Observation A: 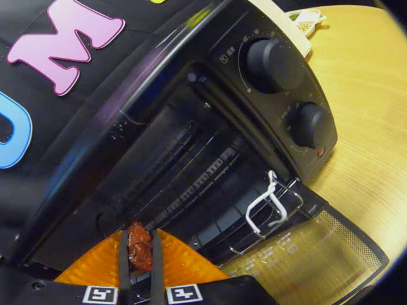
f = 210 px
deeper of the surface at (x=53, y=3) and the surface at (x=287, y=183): The surface at (x=53, y=3)
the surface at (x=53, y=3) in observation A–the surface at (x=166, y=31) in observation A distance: 42.8 cm
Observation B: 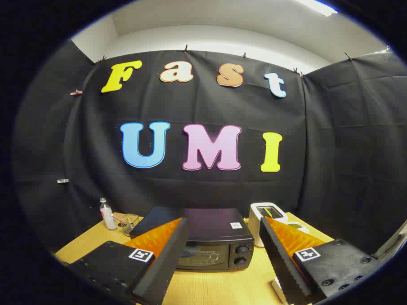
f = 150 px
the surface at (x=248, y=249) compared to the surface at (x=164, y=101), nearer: The surface at (x=248, y=249)
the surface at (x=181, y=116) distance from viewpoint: 87.4 cm
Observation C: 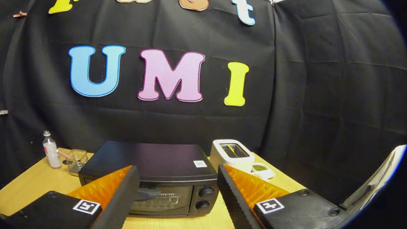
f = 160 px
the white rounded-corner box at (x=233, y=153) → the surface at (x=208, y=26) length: 82.6 cm
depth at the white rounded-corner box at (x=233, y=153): 55.3 cm
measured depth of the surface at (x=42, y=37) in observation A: 41.4 cm
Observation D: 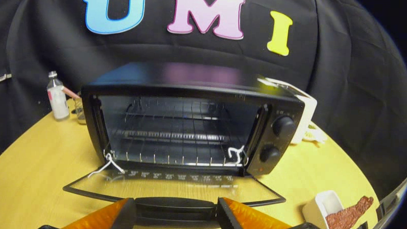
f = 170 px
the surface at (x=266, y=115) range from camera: 22.5 cm
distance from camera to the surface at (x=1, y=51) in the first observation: 34.9 cm
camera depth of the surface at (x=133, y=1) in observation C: 64.4 cm
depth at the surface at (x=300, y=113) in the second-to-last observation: 99.5 cm
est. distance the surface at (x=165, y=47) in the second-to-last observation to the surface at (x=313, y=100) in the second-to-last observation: 100.5 cm
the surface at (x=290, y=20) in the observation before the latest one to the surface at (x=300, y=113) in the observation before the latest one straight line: 81.6 cm
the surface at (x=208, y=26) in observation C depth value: 85.7 cm
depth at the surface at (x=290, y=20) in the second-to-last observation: 94.4 cm
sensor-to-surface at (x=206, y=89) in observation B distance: 89.6 cm
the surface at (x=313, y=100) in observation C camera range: 90.5 cm
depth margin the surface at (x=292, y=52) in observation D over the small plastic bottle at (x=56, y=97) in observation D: 44.7 cm
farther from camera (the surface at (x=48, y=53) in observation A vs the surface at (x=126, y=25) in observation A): The surface at (x=126, y=25) in observation A
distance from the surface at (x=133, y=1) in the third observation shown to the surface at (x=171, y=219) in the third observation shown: 115.1 cm
